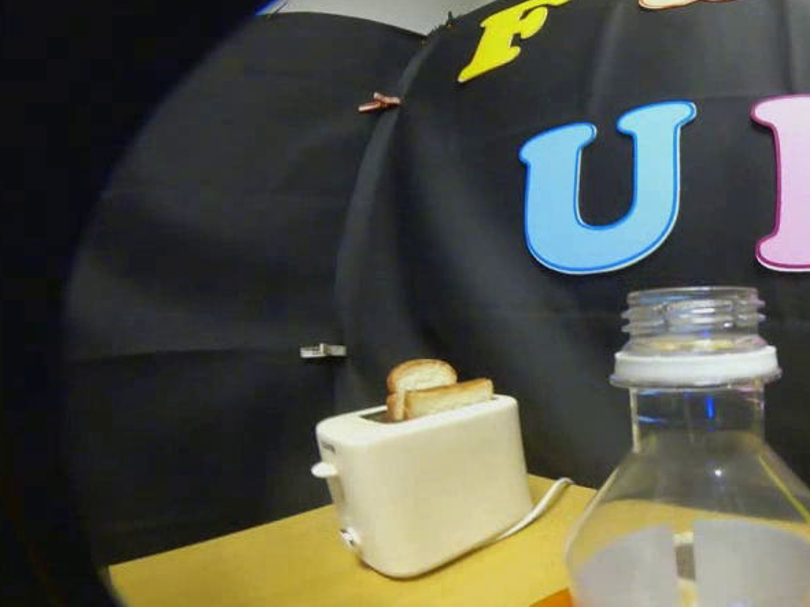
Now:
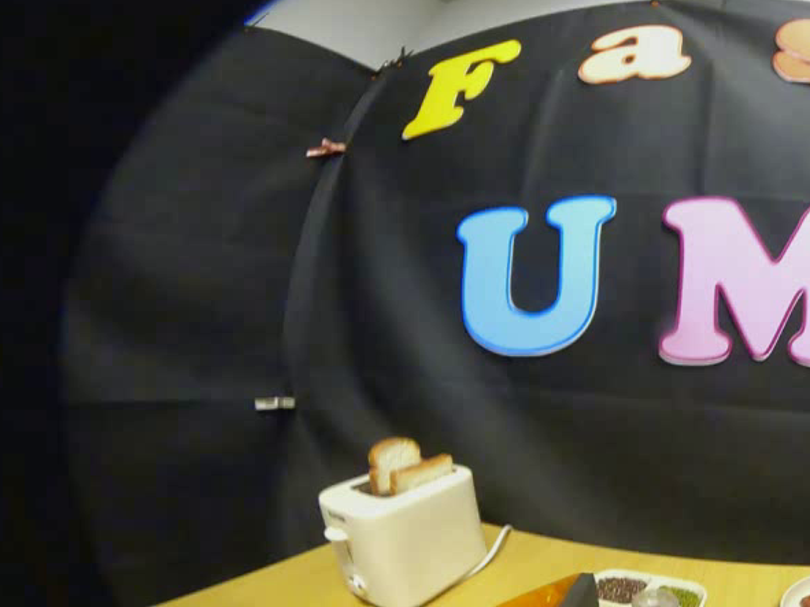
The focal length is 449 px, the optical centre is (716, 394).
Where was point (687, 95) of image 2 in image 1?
[760, 12]
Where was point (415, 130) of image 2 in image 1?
[471, 73]
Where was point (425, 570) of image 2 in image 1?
[440, 523]
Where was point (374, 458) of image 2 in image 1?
[394, 381]
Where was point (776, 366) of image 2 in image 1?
out of view
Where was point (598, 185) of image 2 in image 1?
[673, 93]
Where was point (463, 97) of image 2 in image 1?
[519, 38]
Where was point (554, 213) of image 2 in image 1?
[625, 121]
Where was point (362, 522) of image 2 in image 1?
[355, 453]
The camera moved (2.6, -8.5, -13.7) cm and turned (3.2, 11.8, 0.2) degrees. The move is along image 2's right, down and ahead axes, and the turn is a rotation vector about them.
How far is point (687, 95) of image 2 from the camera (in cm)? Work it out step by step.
Same point in image 1: (760, 12)
Lens distortion: too large to triangulate
Depth ≈ 64.9 cm
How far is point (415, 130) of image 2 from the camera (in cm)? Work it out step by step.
Same point in image 1: (471, 73)
Lens distortion: too large to triangulate
Depth ≈ 69.1 cm
